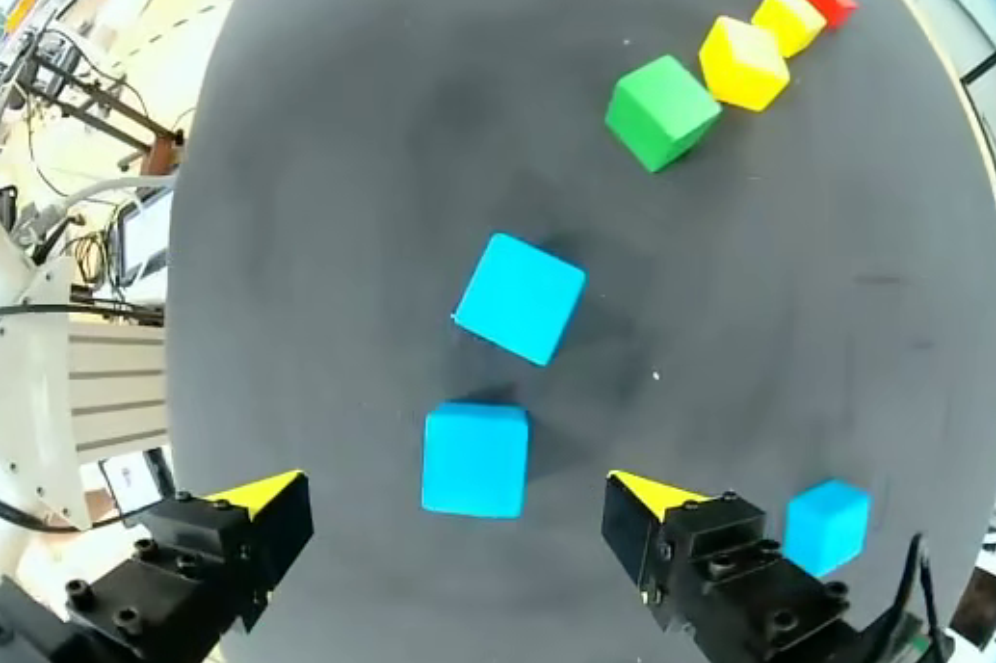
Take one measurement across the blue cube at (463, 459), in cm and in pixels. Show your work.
Physical size ≈ 3.0 cm
Edge pixels: (425, 458), (527, 463)
Apparent size = √((527 - 425)² + (463 - 458)²) = 102 px
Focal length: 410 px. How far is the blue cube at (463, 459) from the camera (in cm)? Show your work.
Depth = focal length × physical size / apparent size = 410 × 3.0 / 102 = 12.1 cm
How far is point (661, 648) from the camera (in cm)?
13.0
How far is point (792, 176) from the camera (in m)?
0.13
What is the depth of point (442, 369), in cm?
14.7
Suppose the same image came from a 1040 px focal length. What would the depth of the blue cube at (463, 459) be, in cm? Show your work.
Depth = focal length × physical size / apparent size = 1040 × 3.0 / 102 = 30.6 cm
